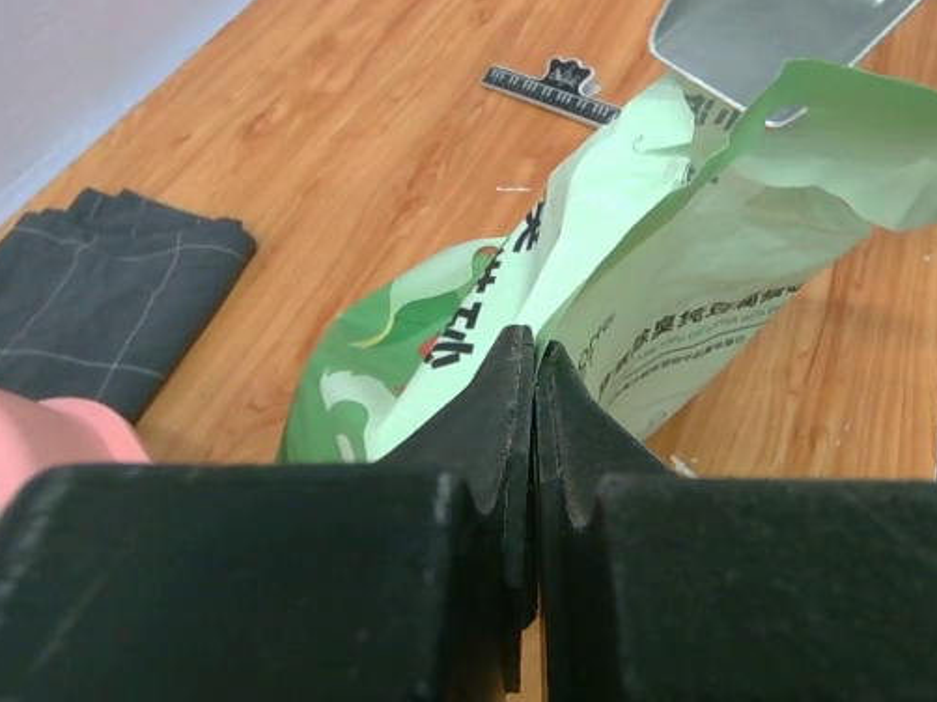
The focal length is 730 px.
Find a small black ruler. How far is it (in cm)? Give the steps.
Location: (566, 90)
Edges: (545, 109), (564, 58)
Size in pixels = √((564 - 545)² + (109 - 58)²) = 54 px
Real size ≈ 4.5 cm
Distance = focal length · real size / size in pixels = 730 · 4.5 / 54 = 60.8 cm
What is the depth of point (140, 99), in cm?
69.9
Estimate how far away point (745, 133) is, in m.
0.20
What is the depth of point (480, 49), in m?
0.66
